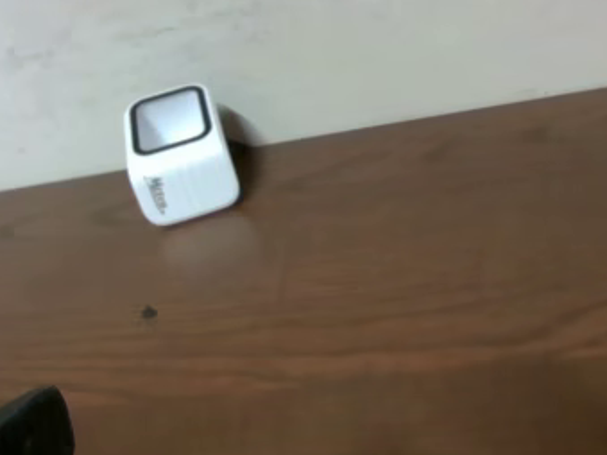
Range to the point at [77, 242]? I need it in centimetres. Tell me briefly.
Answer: The depth is 55.0 cm.
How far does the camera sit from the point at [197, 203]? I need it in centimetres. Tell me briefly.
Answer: Maybe 51.3 cm.
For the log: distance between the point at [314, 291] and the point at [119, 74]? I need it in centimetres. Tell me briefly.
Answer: Close to 35.0 cm.
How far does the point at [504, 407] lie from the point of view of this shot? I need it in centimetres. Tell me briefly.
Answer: It's 27.9 cm away.
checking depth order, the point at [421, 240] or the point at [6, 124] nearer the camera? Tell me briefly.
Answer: The point at [421, 240] is nearer.
